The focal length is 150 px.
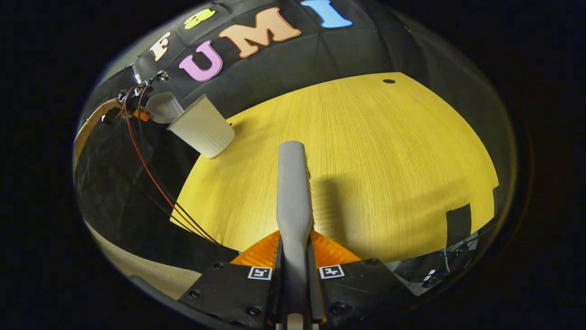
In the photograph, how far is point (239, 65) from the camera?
0.508m

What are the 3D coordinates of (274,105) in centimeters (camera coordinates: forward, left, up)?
(53.4, 7.2, 26.6)

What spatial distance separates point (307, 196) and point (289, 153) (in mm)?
54

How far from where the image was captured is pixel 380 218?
14.6 cm

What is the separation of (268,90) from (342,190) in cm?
63.2

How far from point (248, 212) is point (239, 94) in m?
0.662

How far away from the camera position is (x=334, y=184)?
207mm

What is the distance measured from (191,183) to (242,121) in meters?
0.338

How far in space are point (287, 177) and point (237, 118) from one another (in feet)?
2.055

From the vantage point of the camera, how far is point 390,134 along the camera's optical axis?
0.713ft

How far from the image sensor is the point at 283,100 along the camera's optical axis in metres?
0.538

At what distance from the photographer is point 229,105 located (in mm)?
685

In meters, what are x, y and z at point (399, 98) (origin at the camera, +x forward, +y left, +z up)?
(0.277, -0.279, 0.201)

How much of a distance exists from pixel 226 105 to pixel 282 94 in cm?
31.8

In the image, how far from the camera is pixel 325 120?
322 mm

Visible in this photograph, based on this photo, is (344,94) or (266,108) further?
(266,108)

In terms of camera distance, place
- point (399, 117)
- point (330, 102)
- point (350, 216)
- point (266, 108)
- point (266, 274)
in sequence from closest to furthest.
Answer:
1. point (266, 274)
2. point (350, 216)
3. point (399, 117)
4. point (330, 102)
5. point (266, 108)

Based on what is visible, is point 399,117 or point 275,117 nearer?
point 399,117

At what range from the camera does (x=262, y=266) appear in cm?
7.4

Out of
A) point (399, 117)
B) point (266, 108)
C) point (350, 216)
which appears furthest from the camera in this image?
point (266, 108)

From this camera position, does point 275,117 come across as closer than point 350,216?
No

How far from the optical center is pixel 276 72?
20.87 inches

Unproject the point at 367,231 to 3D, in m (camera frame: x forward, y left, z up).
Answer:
(0.144, -0.089, -0.089)
